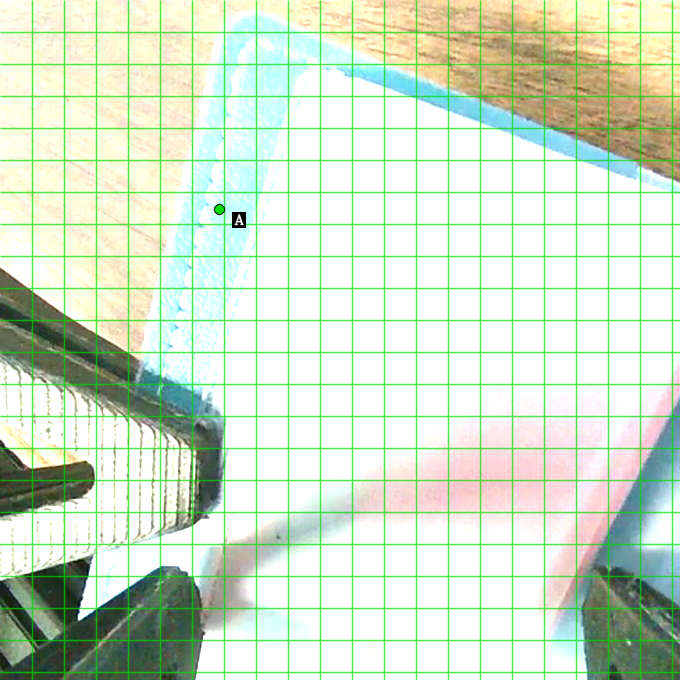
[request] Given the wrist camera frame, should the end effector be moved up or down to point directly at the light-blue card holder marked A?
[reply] Direction: up.
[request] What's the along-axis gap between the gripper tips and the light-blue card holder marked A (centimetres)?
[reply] Approx. 1.5 centimetres.
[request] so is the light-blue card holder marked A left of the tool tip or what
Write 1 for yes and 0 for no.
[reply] 1
